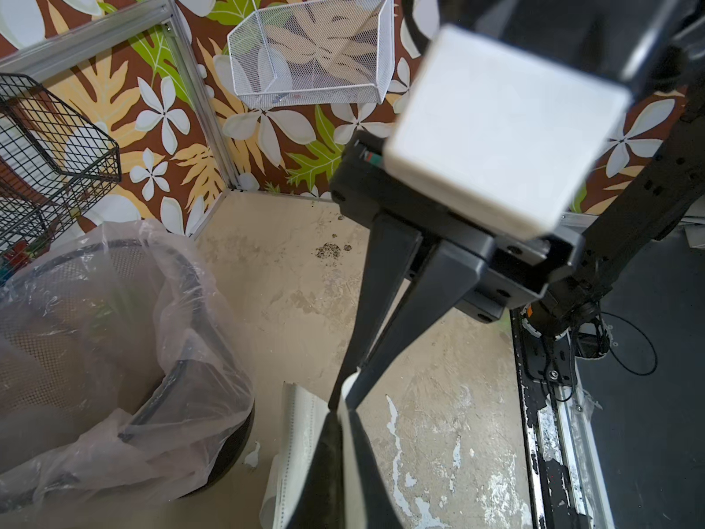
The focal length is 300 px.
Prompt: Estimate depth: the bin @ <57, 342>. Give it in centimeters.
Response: approximately 33.3 centimeters

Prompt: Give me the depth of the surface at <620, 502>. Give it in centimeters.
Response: approximately 39.2 centimeters

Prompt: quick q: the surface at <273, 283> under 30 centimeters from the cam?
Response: no

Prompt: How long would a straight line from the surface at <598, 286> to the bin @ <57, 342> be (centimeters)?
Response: approximately 67.7 centimeters

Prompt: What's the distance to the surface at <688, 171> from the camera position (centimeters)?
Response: approximately 31.5 centimeters

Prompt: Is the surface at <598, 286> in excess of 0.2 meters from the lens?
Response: yes

